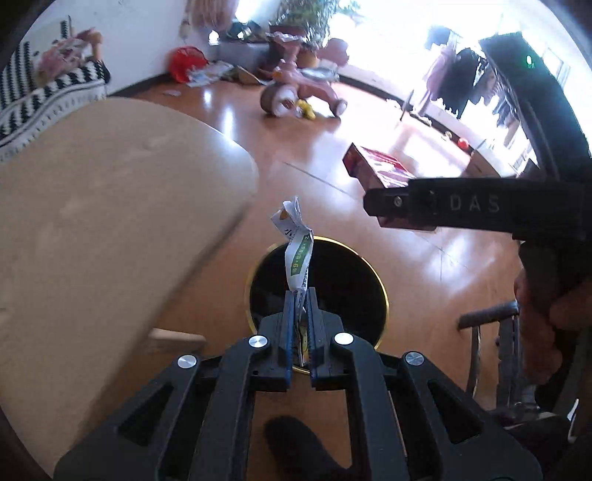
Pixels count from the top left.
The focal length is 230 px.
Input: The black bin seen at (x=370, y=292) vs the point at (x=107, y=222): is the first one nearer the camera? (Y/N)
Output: N
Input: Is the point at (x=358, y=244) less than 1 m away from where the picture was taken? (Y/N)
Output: Y
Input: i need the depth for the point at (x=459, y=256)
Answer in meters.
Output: 0.890 m
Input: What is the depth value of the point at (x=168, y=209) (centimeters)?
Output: 15.9 cm
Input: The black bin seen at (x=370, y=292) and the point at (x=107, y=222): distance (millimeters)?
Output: 420 mm
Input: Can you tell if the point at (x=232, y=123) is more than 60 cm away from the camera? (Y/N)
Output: Y
